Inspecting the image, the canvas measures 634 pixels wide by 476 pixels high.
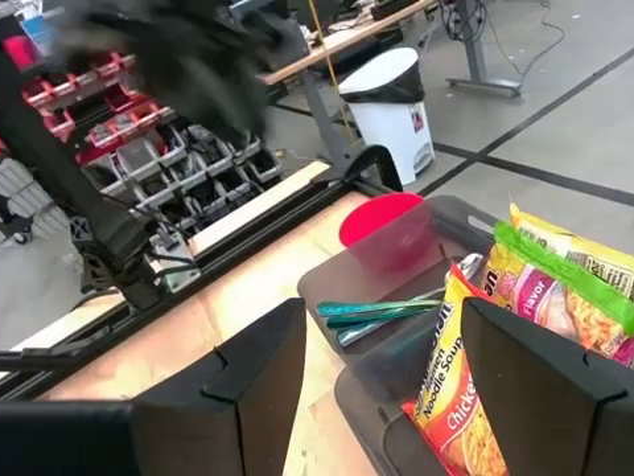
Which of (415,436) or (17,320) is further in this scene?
(17,320)

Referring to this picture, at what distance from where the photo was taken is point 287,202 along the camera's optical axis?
0.74 meters

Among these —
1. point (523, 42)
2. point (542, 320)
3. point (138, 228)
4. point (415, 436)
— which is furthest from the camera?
point (523, 42)

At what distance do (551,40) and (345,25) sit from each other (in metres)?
1.78

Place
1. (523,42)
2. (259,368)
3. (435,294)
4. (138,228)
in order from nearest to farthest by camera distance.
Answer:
1. (259,368)
2. (435,294)
3. (138,228)
4. (523,42)

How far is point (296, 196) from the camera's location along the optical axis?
74.6 centimetres

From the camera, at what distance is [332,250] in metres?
0.61

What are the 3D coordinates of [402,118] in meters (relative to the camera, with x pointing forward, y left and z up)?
(2.181, -0.441, 0.616)

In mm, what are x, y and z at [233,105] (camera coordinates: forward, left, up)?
(314, 60, 96)

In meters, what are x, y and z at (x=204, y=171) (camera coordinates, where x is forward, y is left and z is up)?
(2.248, 0.581, 0.345)

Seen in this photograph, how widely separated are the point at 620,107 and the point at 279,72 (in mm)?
1770

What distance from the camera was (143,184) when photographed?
2223 millimetres

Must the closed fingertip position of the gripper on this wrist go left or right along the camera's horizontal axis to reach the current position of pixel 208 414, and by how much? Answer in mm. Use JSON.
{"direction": "left", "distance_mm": 30}

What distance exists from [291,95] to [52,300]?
311.7cm

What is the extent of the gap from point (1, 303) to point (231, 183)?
211.5 centimetres

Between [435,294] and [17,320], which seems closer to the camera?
[435,294]

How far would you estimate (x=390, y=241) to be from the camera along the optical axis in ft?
1.55

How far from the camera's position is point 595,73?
8.152 ft

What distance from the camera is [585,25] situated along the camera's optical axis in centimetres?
309.5

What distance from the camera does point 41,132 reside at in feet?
1.69

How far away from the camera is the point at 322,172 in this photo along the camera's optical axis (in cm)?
77.3

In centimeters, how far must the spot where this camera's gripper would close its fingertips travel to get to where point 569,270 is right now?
20.8

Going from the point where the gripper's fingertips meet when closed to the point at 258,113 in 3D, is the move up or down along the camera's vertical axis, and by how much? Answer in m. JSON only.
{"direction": "up", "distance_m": 0.108}

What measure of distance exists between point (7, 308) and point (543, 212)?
11.289ft

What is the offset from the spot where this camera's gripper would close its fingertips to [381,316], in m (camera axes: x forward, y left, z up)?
(0.340, -0.051, -0.064)

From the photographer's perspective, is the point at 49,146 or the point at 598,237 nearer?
the point at 49,146

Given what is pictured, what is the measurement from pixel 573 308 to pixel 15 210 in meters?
2.82
